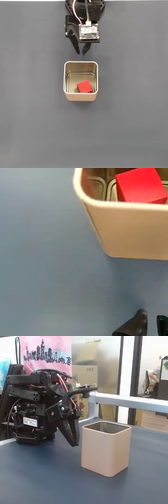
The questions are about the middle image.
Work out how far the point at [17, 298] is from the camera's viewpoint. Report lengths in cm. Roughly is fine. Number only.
17

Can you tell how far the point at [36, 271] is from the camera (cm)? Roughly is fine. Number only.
18

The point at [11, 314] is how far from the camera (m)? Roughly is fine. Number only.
0.17

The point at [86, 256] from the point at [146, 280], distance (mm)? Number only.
62

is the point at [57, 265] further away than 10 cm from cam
Yes.

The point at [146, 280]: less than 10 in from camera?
Yes.

